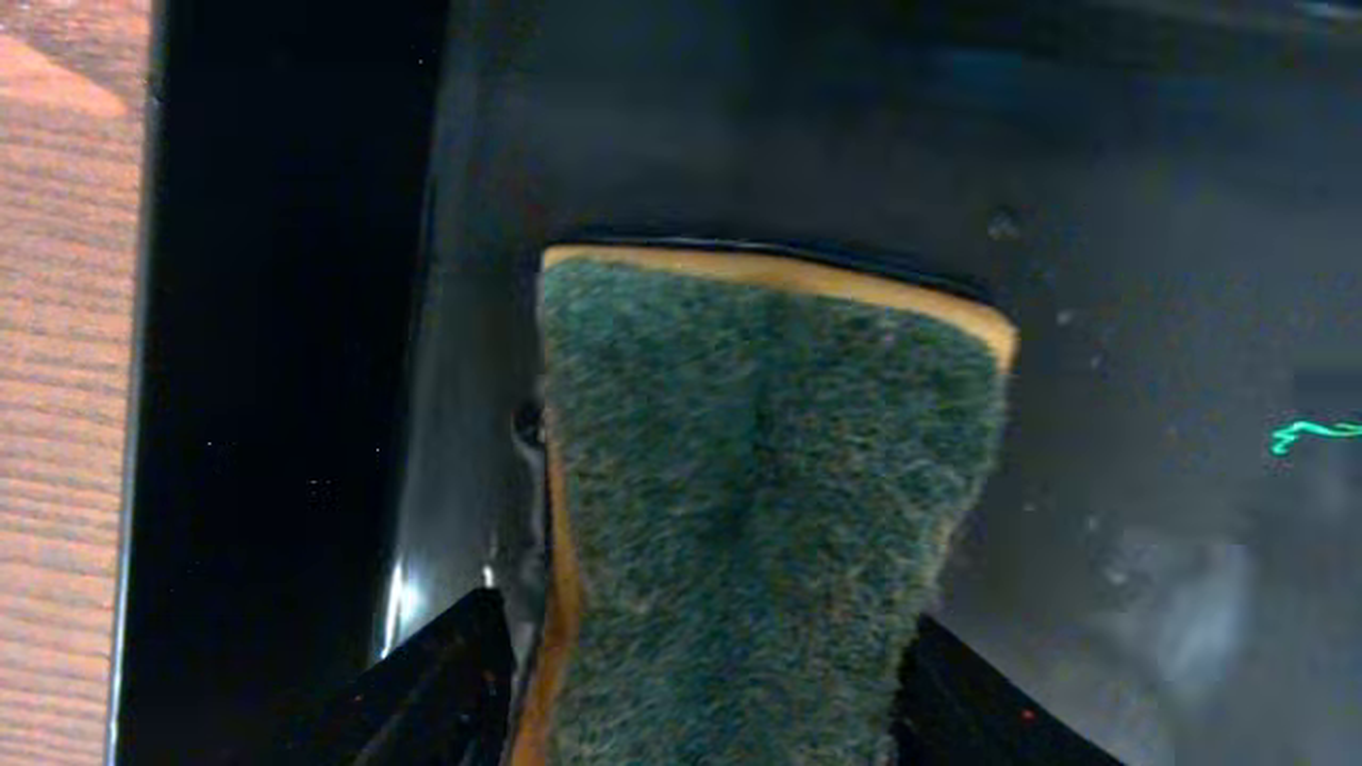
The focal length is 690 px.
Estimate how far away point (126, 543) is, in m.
0.062
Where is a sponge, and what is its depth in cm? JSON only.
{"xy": [777, 384], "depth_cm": 7.8}
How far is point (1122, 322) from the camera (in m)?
0.099
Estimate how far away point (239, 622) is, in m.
0.078
